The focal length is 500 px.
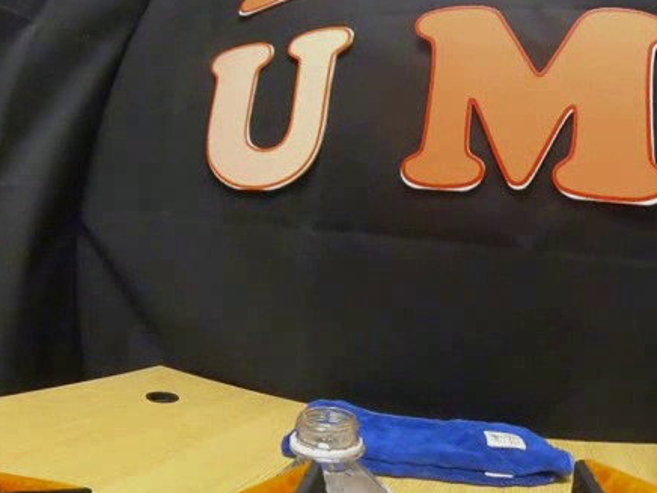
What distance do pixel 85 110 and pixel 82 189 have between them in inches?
8.35

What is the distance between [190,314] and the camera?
879 mm

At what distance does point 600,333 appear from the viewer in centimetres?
53.8

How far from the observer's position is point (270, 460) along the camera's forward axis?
51.0 cm

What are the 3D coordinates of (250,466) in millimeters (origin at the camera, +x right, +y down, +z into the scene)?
(-100, 274, 488)

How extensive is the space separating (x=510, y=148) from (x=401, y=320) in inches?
12.24

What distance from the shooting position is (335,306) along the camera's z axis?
0.726 m

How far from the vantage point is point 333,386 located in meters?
0.729

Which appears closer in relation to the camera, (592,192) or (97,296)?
(592,192)

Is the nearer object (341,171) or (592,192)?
(592,192)

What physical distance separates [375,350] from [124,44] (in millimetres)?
1101

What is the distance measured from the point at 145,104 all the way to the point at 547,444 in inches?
42.93

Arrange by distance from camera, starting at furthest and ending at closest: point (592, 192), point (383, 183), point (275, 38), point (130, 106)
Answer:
1. point (130, 106)
2. point (275, 38)
3. point (383, 183)
4. point (592, 192)

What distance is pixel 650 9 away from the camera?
50.4cm

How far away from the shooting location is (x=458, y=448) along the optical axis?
1.713 feet

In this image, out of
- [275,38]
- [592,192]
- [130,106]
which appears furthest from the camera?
[130,106]

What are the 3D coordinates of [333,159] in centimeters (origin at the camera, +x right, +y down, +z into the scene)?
(0.5, -15.2, 73.8)

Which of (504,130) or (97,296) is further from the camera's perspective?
(97,296)

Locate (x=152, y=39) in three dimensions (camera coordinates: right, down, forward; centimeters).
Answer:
(-48.9, -59.7, 110.1)

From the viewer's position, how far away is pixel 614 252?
1.734 feet

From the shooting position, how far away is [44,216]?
0.938 m

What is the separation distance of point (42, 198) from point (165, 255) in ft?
1.145

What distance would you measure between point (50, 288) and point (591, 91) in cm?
110.4
